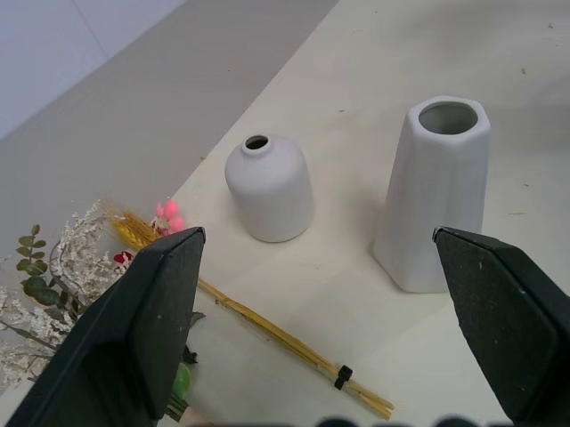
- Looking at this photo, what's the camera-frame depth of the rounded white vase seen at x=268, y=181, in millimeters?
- 288 mm
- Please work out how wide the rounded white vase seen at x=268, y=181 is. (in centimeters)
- 6.8 cm
